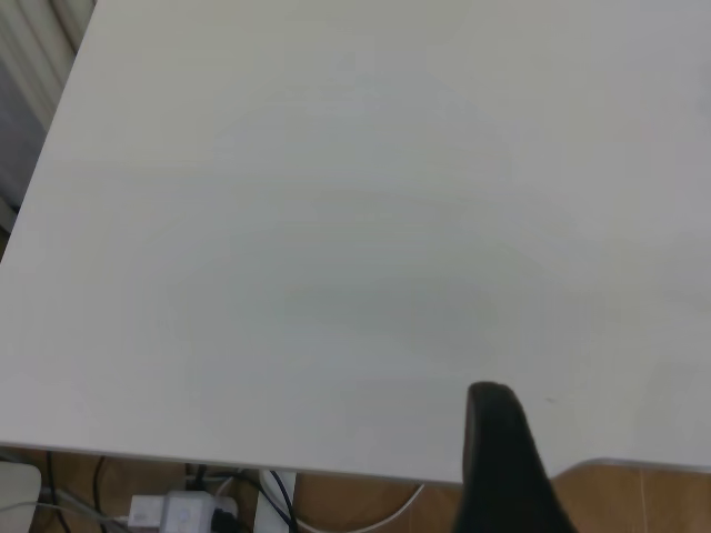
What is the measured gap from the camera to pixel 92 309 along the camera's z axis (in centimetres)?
51.0

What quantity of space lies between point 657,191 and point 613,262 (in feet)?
0.259

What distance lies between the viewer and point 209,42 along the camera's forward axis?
0.632 meters

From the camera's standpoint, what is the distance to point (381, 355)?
492mm

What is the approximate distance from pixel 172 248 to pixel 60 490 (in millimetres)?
1188

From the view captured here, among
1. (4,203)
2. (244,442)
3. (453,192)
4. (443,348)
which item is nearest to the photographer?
(244,442)

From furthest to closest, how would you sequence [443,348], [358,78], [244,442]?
1. [358,78]
2. [443,348]
3. [244,442]

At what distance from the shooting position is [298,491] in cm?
146.1

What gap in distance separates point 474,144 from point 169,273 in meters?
0.272

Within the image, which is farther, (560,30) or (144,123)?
(560,30)

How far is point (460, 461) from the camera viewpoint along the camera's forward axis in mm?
457

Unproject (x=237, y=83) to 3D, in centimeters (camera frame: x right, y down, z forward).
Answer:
(-11.2, -17.0, 60.9)

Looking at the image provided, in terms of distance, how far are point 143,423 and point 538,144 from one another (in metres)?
0.381

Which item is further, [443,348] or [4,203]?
[4,203]

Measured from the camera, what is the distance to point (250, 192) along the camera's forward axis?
557 millimetres

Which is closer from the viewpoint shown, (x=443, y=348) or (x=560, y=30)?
(x=443, y=348)

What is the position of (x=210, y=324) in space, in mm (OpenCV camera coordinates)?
(-113, 37, 504)

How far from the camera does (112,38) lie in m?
0.635

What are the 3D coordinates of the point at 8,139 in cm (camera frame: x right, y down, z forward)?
(-55.5, -21.2, 107.5)

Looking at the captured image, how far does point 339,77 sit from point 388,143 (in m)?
0.086

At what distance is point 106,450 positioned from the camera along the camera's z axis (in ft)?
1.514

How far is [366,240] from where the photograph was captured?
536 millimetres

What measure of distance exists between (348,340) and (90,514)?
1.221m
